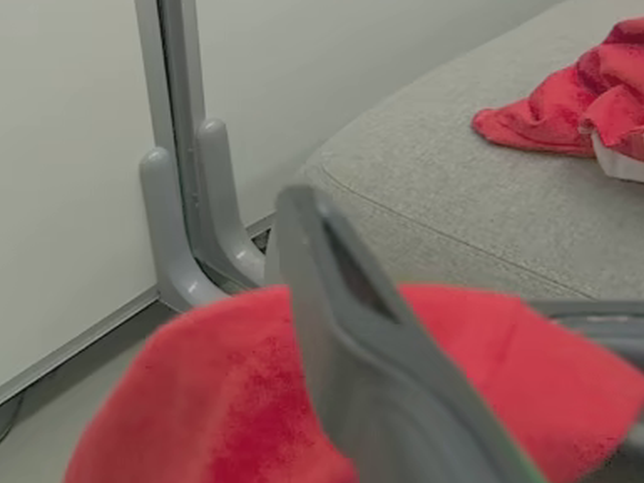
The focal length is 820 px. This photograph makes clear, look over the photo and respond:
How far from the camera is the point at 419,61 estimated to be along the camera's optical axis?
45.20 inches

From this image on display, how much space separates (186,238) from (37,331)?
0.636 ft

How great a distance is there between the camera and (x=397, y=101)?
67.9 centimetres

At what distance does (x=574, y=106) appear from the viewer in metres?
0.549

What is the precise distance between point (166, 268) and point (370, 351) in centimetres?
84.8

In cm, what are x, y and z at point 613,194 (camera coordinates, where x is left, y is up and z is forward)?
(-16.6, 2.9, 52.3)

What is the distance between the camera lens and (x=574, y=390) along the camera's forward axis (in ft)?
0.375

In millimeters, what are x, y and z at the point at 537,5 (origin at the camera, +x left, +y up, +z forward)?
(-330, 368, 1334)

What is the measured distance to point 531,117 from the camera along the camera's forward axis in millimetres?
563

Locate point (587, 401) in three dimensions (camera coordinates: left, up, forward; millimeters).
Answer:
(-32, -20, 114)

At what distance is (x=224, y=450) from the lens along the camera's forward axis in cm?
11.5

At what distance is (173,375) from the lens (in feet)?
0.407

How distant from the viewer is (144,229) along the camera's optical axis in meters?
0.869

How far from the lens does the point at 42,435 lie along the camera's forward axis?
841 mm

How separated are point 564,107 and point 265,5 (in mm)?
425
